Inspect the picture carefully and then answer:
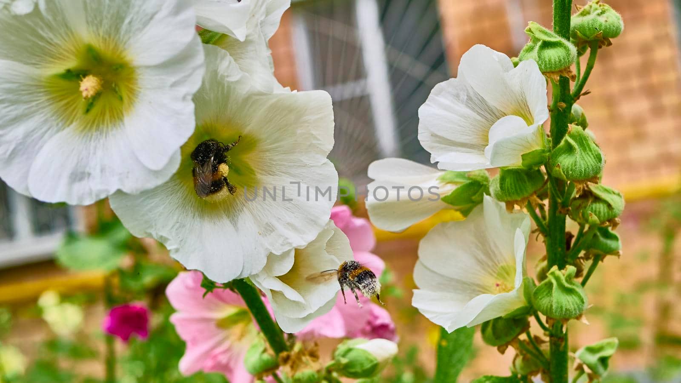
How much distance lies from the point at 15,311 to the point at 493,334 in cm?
264

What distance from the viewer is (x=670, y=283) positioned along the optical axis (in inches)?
50.4

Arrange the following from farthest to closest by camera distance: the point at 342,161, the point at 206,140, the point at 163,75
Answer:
1. the point at 342,161
2. the point at 206,140
3. the point at 163,75

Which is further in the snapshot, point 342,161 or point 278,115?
point 342,161

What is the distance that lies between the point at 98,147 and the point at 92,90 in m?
0.03

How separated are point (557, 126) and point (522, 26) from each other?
6.45 feet

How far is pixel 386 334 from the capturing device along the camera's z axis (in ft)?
1.51

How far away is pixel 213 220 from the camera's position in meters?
0.27

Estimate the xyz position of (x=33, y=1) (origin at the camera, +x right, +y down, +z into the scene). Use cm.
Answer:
(-12, -7, 24)

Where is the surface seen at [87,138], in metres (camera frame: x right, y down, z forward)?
(-0.11, -0.02, 0.25)

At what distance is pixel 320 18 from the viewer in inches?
94.8

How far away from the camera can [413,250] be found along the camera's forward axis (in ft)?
7.31

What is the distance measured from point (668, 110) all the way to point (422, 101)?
2.78 feet

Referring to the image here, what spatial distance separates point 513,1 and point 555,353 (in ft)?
6.61

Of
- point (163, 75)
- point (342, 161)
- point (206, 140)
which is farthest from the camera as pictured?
point (342, 161)

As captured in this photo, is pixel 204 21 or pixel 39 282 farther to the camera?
pixel 39 282

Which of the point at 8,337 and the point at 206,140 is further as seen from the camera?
the point at 8,337

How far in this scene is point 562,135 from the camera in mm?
321

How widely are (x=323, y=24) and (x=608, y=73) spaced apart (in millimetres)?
1078

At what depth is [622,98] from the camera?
2.10 m

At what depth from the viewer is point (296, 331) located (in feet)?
0.91

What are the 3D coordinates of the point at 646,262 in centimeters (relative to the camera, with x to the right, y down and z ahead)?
(93, 21, 182)

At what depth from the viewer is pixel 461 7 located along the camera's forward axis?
2186mm
